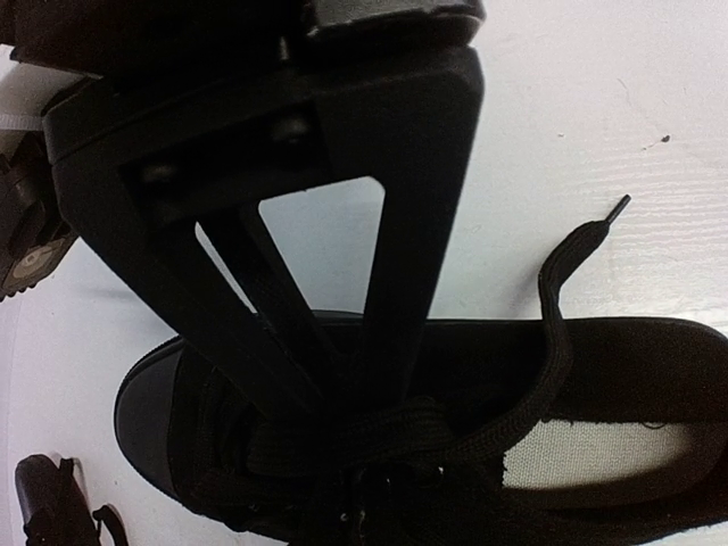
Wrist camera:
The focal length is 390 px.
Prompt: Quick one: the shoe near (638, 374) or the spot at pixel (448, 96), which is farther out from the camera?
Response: the shoe near (638, 374)

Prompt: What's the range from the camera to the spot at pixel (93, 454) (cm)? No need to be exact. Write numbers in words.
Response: twenty-one centimetres

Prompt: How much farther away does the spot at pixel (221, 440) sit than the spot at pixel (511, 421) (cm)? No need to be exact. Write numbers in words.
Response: three centimetres

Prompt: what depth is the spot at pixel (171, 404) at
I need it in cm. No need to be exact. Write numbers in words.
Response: thirteen centimetres

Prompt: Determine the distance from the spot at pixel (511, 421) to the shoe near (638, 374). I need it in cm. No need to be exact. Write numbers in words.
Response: four centimetres

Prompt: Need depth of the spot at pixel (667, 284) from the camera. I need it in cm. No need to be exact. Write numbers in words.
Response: eleven centimetres

